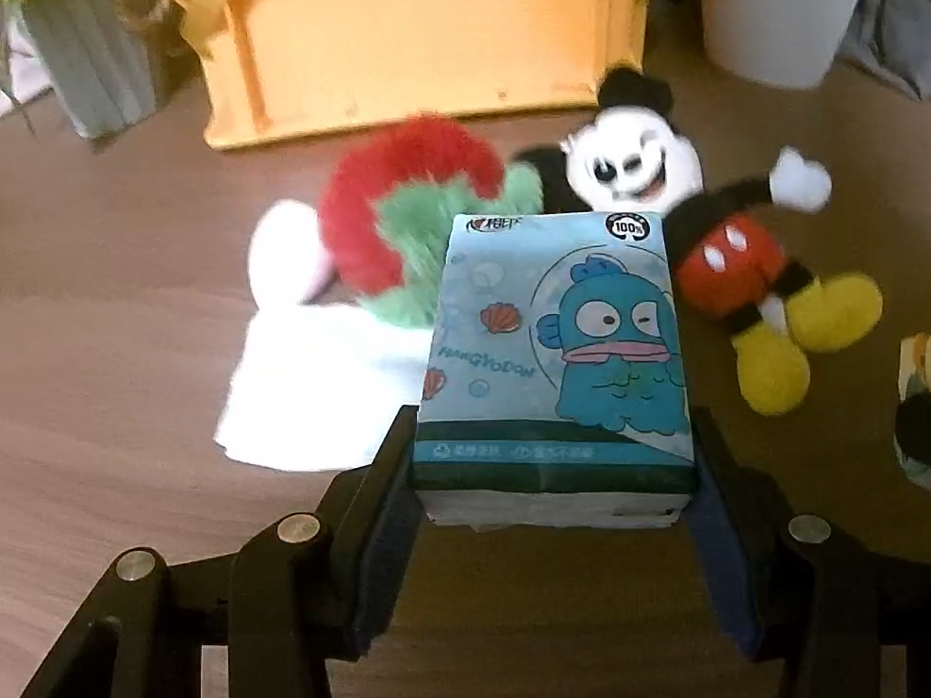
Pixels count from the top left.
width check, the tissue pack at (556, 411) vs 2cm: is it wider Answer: Yes.
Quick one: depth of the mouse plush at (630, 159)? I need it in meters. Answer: 0.227m.
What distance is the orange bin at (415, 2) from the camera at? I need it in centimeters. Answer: 29.3cm.
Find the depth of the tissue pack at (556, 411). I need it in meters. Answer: 0.103m.
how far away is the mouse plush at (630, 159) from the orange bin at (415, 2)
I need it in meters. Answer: 0.165m.
